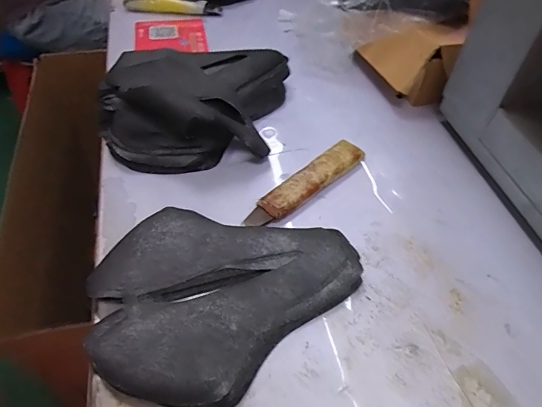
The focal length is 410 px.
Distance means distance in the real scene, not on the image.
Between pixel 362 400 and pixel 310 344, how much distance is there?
62 millimetres

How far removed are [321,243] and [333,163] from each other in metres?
0.12

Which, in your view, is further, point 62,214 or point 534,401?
point 62,214

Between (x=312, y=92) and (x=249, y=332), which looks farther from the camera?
(x=312, y=92)

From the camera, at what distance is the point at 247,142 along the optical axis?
1.567 feet

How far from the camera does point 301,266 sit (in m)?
0.41

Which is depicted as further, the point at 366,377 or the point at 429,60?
the point at 429,60

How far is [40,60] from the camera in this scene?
119.2 cm

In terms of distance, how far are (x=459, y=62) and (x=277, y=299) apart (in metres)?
0.39

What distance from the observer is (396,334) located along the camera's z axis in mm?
386

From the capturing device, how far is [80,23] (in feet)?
3.66

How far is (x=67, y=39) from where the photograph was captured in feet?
3.99

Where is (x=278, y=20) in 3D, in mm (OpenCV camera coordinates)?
(14, -341, 765)

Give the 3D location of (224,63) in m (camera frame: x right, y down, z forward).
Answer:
(-0.066, -0.196, 0.576)

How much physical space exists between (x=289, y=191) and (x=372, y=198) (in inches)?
4.02

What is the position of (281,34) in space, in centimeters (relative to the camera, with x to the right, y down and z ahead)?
(2.0, -31.3, 76.0)

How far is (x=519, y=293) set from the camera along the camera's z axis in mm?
420

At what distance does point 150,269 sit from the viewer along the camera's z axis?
0.39m

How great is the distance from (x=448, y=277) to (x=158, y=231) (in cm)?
30.6

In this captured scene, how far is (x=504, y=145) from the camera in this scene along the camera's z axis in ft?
1.52

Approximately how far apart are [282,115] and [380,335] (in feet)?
1.16

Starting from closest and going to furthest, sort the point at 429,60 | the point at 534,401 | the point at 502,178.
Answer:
1. the point at 534,401
2. the point at 502,178
3. the point at 429,60

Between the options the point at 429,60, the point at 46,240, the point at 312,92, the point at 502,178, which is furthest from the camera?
the point at 46,240
